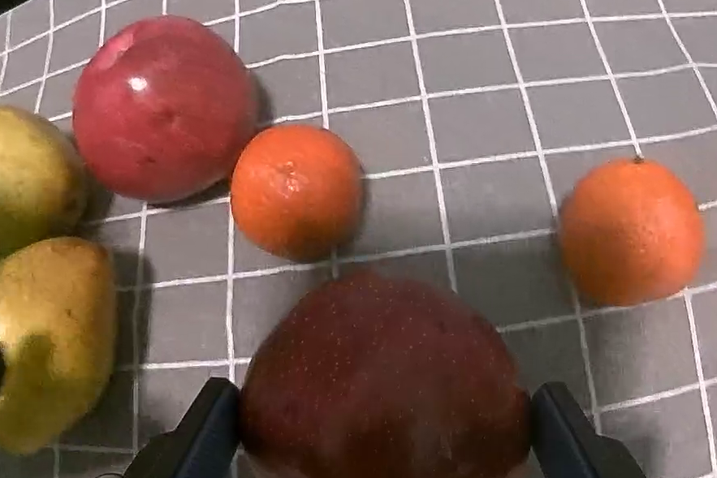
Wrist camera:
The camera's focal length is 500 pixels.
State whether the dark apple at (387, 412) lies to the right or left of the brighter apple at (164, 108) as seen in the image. Right.
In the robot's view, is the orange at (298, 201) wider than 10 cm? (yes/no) No.
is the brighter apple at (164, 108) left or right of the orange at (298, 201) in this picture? Left.
